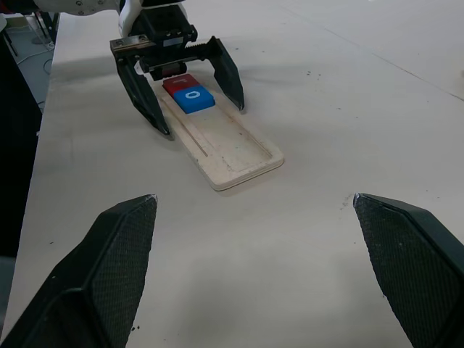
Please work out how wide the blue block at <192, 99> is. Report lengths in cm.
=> 3.1cm.
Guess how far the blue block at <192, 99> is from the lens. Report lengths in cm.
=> 25.8cm.
